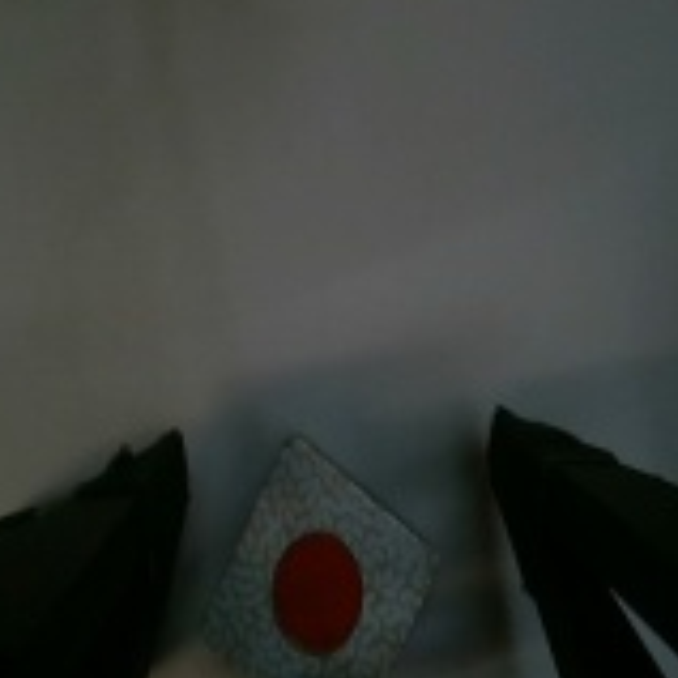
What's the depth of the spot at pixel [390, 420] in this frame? 15.7 centimeters
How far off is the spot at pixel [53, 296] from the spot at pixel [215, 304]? 3.9 centimeters
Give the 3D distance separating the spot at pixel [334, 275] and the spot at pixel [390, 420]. 2.9 centimeters
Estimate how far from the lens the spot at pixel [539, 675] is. 15.5 centimeters
